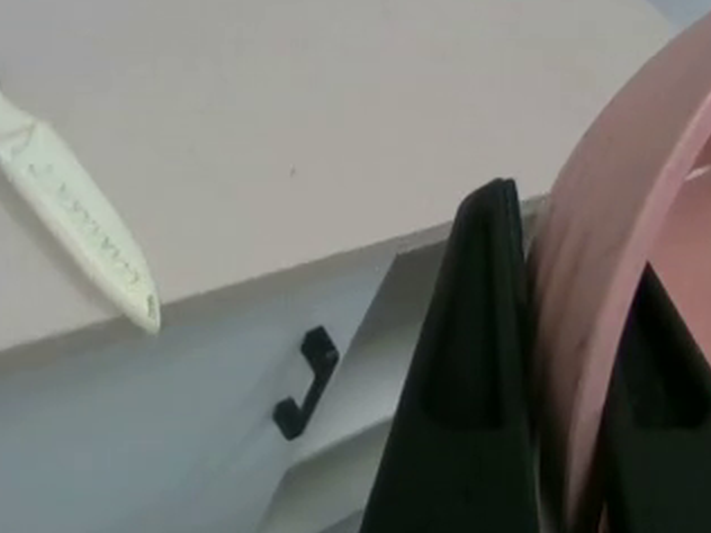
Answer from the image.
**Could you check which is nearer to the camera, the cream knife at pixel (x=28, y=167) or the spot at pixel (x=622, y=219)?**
The spot at pixel (x=622, y=219).

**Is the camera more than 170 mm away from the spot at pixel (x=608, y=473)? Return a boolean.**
False

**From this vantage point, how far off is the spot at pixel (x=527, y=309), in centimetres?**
About 9.3 cm.

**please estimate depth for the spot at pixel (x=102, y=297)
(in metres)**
About 0.307 m.

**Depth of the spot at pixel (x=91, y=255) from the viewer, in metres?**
About 0.312 m.

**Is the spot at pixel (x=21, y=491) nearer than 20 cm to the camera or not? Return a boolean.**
False

